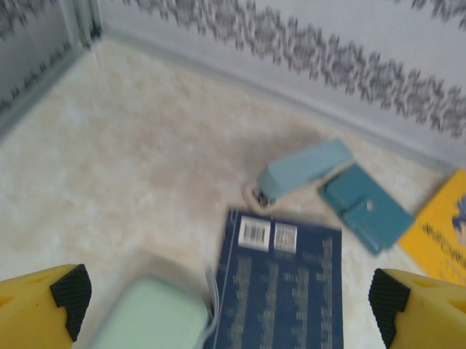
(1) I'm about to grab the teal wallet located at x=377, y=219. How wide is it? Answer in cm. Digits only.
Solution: 10.4
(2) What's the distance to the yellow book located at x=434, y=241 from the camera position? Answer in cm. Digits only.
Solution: 36.1
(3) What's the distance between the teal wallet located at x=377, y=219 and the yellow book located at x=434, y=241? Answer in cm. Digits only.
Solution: 8.4
